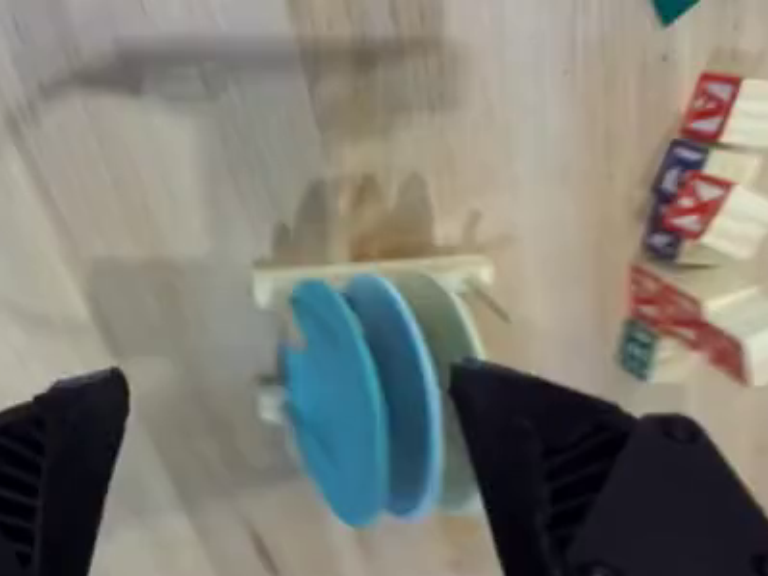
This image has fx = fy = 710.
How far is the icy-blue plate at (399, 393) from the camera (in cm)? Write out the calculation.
True size ≈ 9.8 cm
Edge pixels: (379, 278), (426, 509)
Size in pixels = √((426 - 379)² + (509 - 278)²) = 236 px
Distance = focal length · true size / size in pixels = 710 · 9.8 / 236 = 29.5 cm
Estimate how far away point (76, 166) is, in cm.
33.1
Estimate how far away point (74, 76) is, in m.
0.315
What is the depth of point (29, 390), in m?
0.377
